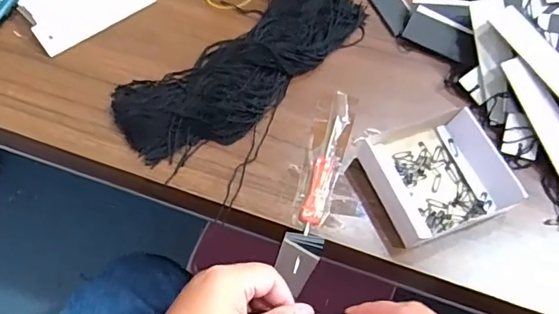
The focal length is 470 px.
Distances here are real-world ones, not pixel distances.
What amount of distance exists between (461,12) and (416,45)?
0.05 m

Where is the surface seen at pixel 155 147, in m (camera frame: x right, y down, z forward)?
(-0.108, -0.008, 0.403)

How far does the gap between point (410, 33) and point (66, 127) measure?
13.96 inches

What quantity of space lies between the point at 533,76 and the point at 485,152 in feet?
0.30

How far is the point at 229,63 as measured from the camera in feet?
1.43

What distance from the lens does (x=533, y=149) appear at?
454 mm

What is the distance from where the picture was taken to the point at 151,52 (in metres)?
0.47

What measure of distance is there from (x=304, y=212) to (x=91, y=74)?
0.24 m

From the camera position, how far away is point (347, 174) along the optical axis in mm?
425

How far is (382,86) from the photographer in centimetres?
48.4

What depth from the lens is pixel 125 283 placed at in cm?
51.1

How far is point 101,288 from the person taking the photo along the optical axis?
19.85 inches

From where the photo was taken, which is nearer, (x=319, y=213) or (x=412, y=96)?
(x=319, y=213)

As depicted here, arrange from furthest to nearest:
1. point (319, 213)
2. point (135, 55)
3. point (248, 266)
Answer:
point (135, 55) > point (319, 213) > point (248, 266)

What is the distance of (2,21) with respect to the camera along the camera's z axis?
460mm

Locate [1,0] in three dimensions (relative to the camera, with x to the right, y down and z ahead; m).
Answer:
(-0.281, -0.158, 0.465)

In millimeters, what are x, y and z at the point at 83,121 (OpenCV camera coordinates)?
(-179, -32, 419)

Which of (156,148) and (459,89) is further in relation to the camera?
(459,89)

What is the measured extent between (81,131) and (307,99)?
0.21 metres

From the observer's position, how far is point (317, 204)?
404 mm

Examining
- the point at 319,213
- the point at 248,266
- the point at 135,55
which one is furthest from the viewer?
the point at 135,55

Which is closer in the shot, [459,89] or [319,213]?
[319,213]

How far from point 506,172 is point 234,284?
0.855ft
